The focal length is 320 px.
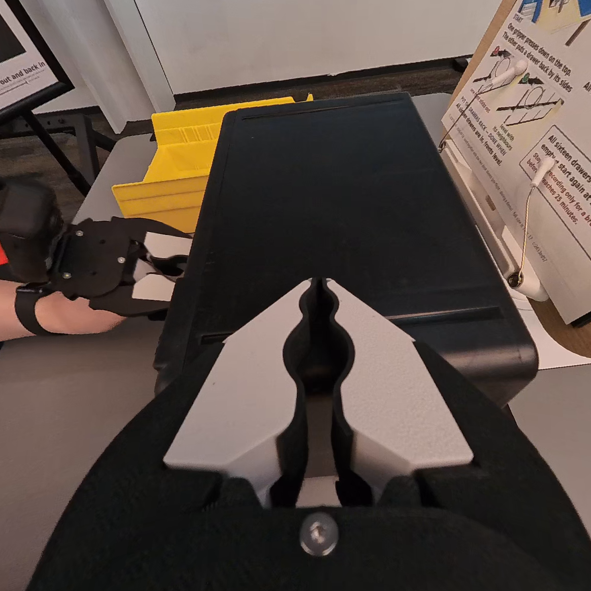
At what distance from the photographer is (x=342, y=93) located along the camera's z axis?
2.516 m

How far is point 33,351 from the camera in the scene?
44.4 centimetres

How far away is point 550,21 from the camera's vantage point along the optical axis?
0.248 m

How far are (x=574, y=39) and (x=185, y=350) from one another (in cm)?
33.6

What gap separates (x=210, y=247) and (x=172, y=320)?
0.050 meters

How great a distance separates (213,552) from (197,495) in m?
0.013

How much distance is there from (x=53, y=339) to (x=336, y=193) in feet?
1.441

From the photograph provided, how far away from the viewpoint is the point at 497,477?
57mm

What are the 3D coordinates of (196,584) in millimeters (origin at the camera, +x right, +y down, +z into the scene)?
(-13, 40, 45)

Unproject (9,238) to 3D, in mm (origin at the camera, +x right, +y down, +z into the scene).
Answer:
(-179, -35, 224)

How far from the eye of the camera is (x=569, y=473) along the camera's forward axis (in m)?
0.259

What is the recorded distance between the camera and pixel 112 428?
0.361m

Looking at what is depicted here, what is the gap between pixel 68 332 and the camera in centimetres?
36.5

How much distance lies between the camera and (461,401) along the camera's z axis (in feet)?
0.238

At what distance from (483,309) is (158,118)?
63.4 centimetres

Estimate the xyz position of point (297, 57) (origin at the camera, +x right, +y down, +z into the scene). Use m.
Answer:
(0.031, -1.797, 2.551)

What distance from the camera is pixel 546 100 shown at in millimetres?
242
